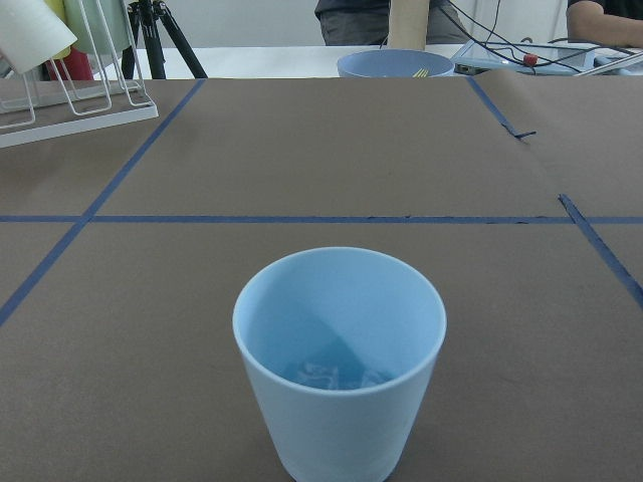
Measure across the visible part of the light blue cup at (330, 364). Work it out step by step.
Actual span ~ 6.4 cm
Edges: (244, 364), (434, 364)
Span in the image = 434 - 244 = 190 px
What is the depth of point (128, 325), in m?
0.286
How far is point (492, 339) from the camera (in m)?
0.271
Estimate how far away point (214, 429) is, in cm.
22.7
